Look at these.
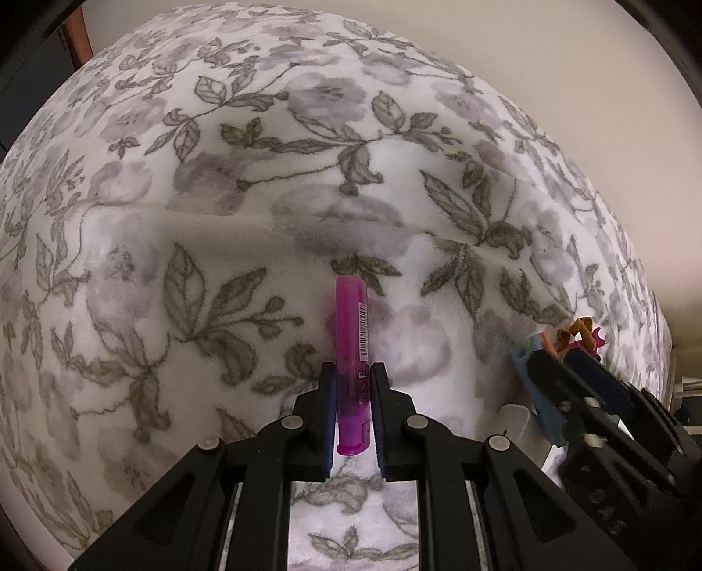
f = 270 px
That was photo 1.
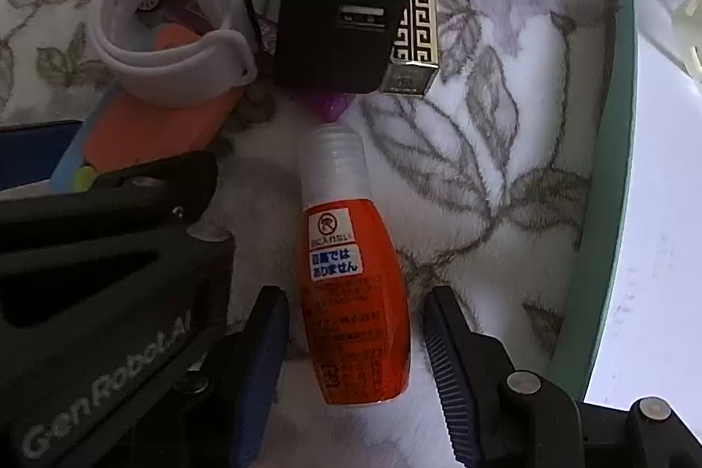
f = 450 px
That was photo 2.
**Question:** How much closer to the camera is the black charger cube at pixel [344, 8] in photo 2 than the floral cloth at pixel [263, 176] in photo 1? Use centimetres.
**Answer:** 3.5 cm

